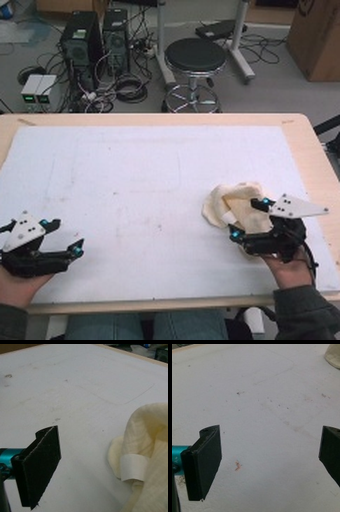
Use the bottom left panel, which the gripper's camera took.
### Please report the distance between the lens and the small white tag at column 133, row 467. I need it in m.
Around 0.157 m

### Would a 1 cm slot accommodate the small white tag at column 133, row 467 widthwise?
No

